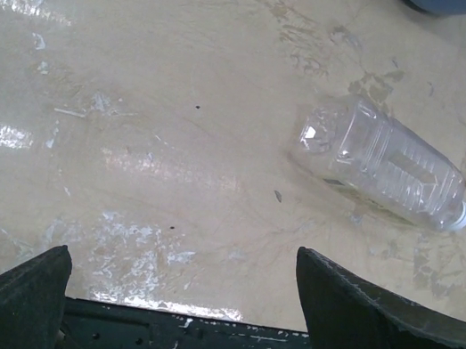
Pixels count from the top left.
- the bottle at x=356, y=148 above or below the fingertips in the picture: above
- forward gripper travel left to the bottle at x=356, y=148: 0.19 m
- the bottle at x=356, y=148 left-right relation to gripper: right
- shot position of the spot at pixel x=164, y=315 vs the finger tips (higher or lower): lower
